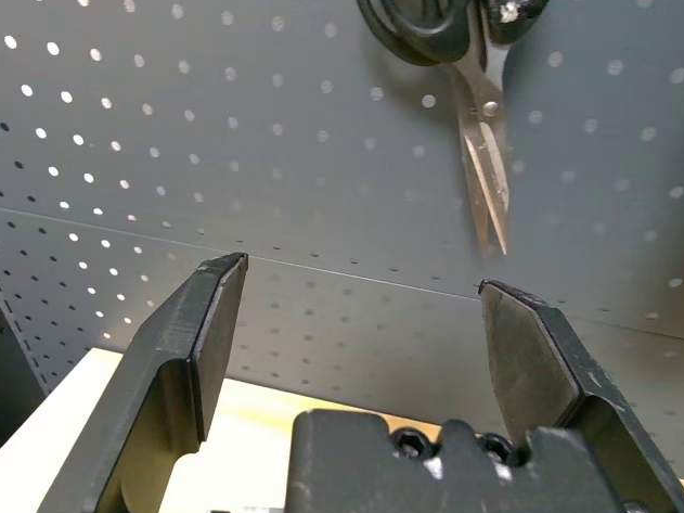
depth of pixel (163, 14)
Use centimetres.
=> 19.7 centimetres
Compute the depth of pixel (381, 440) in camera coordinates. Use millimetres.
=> 62 millimetres
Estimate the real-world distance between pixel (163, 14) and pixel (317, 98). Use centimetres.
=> 7.9 centimetres
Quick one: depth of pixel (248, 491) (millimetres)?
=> 271 millimetres
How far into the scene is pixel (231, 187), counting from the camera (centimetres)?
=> 24.4 centimetres
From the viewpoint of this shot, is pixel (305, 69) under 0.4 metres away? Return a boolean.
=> true
